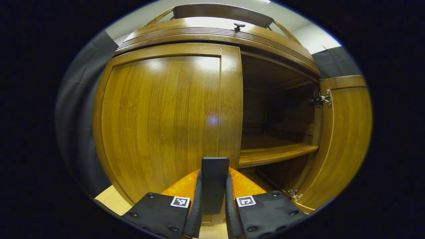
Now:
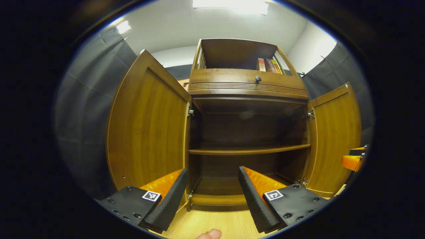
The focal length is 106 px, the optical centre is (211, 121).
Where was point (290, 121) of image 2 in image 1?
[286, 104]
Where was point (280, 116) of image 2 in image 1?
[271, 95]
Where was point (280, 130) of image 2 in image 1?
[268, 116]
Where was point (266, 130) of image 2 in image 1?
[248, 114]
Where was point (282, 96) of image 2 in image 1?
[284, 57]
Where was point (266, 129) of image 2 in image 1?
[249, 112]
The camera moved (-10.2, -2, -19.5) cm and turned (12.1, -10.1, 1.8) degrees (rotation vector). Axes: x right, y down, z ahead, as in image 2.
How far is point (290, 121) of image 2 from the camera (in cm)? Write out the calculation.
In image 1: (286, 104)
Lens distortion: too large to triangulate
Estimated depth ≈ 47.8 cm
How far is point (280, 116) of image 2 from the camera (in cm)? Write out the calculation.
In image 1: (271, 95)
Lens distortion: too large to triangulate
Estimated depth ≈ 59.3 cm
